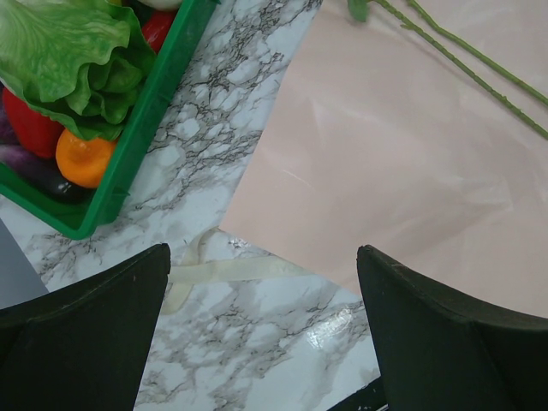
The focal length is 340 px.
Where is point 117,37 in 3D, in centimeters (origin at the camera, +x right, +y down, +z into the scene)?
(-14.3, -15.5, 29.9)

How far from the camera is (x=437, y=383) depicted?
0.254ft

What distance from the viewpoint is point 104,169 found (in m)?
0.367

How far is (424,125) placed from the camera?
0.350 meters

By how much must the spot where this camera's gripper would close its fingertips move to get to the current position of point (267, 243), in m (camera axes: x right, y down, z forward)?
(-0.004, 0.020, 0.236)

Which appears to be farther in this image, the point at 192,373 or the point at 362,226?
the point at 192,373

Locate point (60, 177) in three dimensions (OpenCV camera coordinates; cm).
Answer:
(-25.5, -3.8, 39.2)

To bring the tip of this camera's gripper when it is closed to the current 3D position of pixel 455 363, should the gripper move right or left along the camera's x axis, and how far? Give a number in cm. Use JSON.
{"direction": "right", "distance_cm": 4.4}

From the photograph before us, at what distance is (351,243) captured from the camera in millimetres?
368

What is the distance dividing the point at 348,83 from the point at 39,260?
45.7 cm

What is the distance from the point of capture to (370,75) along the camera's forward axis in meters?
0.359

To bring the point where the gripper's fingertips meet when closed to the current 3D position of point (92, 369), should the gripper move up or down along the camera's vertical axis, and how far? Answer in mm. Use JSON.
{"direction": "down", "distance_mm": 23}

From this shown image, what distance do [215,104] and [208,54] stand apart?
6.1cm

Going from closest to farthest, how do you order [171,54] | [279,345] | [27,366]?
[27,366] < [171,54] < [279,345]

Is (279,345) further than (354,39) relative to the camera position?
Yes

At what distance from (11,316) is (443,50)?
15.75 inches

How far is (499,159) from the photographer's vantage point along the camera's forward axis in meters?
0.337

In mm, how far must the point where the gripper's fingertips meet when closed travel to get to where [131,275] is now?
57

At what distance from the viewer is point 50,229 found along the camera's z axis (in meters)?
0.444

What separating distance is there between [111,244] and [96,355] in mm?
374

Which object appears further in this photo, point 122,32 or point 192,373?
point 192,373

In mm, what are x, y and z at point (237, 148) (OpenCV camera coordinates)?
(-45, -71, 392)

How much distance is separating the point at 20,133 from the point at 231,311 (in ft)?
1.041

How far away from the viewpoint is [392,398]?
0.352ft

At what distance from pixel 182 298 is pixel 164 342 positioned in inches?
2.48

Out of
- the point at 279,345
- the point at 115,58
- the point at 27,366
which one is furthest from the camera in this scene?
the point at 279,345

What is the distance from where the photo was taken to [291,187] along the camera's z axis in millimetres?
379
